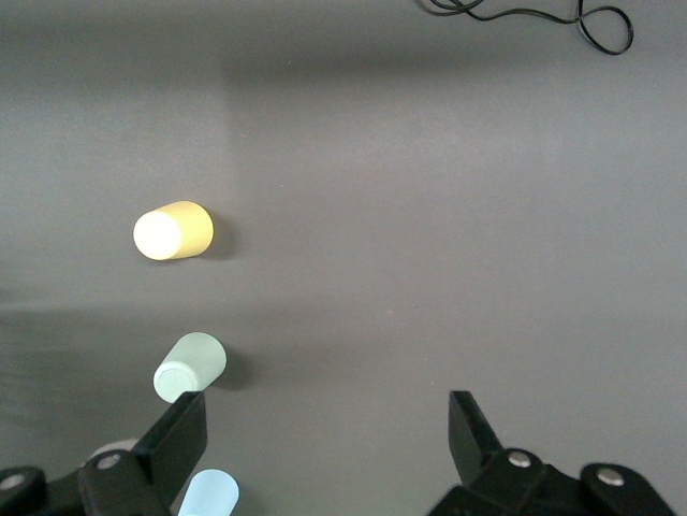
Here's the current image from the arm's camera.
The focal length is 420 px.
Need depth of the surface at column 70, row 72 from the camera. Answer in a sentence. The surface at column 70, row 72 lies at roughly 52.9 cm from the camera.
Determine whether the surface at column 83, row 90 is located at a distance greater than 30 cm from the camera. yes
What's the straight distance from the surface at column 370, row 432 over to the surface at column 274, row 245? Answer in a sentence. The surface at column 370, row 432 and the surface at column 274, row 245 are 31.1 cm apart.
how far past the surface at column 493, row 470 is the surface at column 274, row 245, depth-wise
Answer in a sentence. The additional distance from the camera to the surface at column 274, row 245, beyond the surface at column 493, row 470, is 46.8 cm.
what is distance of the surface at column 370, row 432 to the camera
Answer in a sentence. Relative to the camera, the surface at column 370, row 432 sits at a depth of 61.6 cm.
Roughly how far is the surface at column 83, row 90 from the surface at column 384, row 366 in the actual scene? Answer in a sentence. The segment joining the surface at column 83, row 90 and the surface at column 384, row 366 has a length of 54.7 cm.
